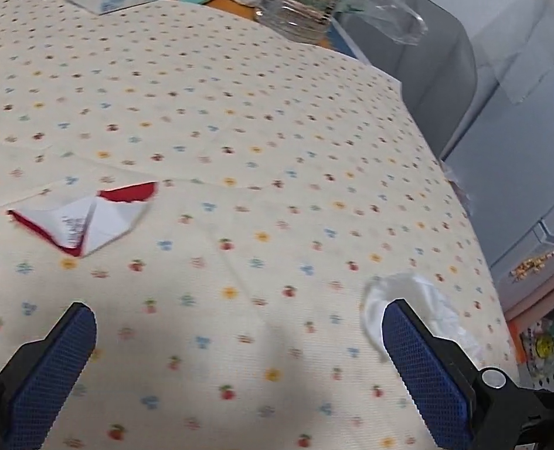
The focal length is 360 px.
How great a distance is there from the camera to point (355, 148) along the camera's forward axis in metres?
0.35

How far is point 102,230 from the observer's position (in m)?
0.18

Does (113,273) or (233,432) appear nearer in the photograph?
(233,432)

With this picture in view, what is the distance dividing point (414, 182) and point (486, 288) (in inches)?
5.26

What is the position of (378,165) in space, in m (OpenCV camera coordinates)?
(0.102, -0.058, 0.348)

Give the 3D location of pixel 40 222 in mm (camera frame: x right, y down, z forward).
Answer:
(-129, 0, 167)

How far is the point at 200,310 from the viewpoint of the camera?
0.18 m

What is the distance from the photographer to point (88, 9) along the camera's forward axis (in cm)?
34.6

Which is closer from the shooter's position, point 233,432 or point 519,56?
point 233,432

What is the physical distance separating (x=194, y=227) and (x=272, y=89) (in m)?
0.21

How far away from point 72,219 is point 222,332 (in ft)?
0.34

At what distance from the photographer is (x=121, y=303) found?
6.51 inches

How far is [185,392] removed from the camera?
152mm

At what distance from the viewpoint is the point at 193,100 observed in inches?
11.73

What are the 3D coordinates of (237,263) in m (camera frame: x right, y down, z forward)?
(-0.023, 0.022, 0.210)

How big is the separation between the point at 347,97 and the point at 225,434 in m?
0.40

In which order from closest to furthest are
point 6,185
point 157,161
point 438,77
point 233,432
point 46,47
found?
1. point 233,432
2. point 6,185
3. point 157,161
4. point 46,47
5. point 438,77

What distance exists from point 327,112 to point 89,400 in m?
0.35

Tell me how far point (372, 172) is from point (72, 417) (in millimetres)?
308

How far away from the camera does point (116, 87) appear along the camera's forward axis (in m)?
0.27

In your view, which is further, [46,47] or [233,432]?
[46,47]

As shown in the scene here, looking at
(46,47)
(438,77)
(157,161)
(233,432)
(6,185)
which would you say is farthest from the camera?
(438,77)

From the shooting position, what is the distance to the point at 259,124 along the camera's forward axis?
0.31 m
